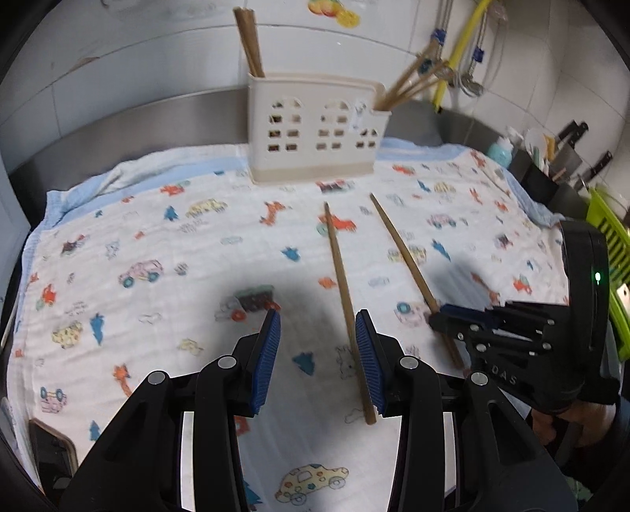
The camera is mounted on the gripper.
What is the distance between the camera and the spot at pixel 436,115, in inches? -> 18.7
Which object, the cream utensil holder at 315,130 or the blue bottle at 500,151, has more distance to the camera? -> blue bottle
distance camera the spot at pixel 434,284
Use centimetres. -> 23.3
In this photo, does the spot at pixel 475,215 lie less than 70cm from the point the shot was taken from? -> Yes
